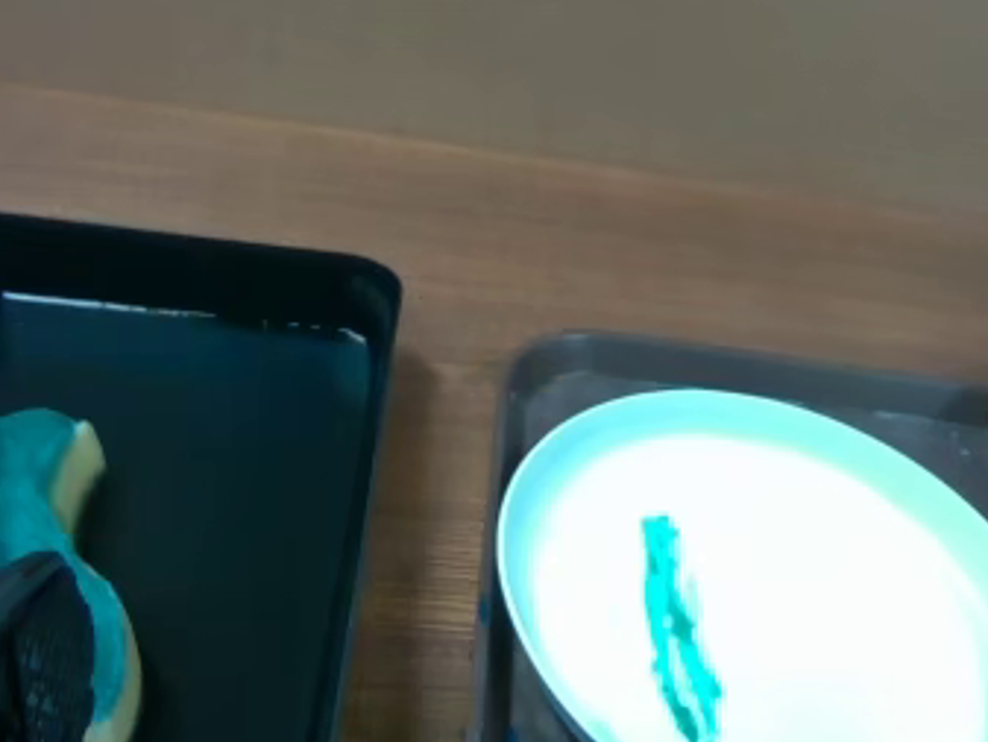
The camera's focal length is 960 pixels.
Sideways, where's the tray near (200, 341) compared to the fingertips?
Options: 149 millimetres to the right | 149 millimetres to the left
149 millimetres to the left
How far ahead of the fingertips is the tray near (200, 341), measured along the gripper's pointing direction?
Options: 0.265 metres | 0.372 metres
0.265 metres
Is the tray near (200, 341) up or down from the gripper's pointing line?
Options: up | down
down
